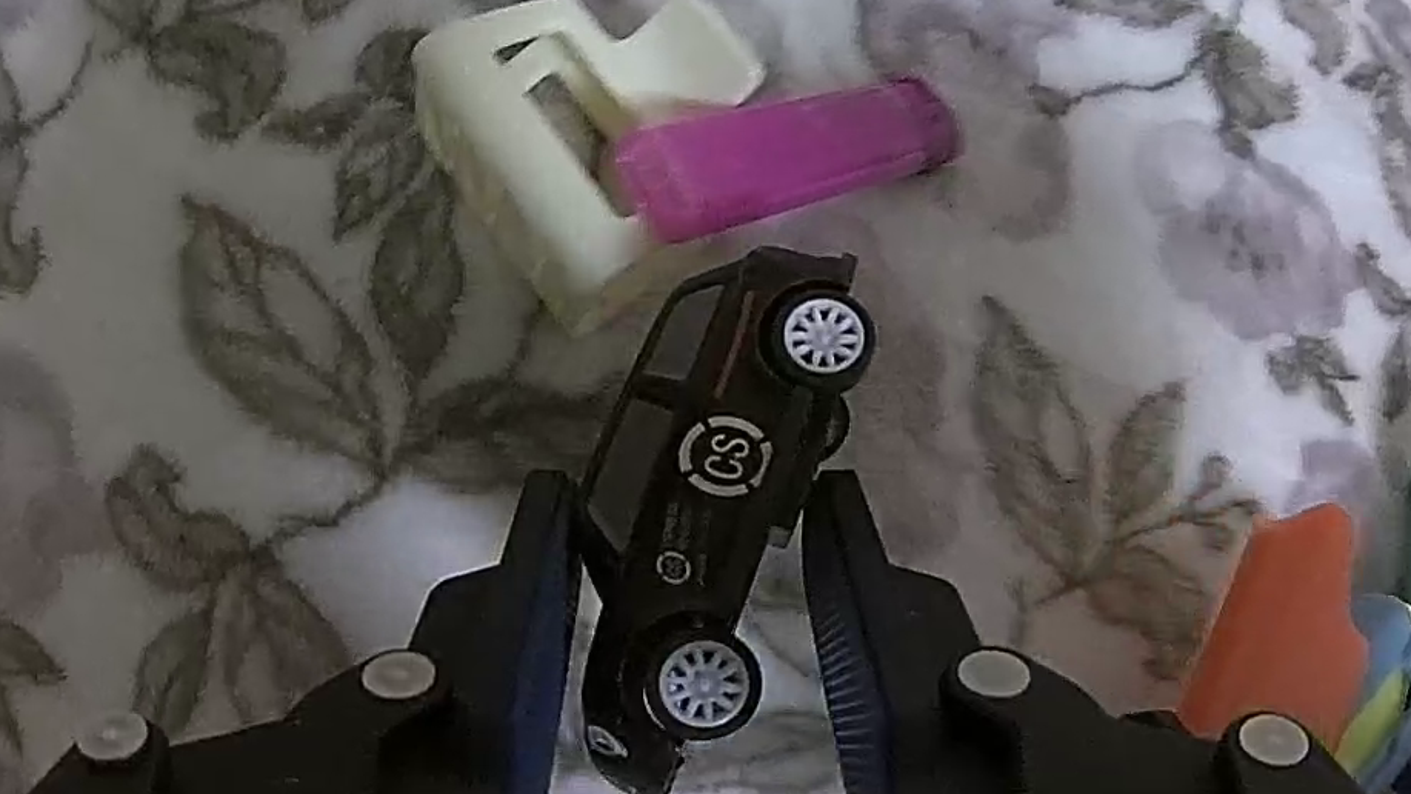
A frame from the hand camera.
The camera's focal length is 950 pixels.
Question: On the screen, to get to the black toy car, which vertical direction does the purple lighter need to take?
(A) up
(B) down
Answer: B

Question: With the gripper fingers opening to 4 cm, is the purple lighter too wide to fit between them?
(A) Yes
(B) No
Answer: B

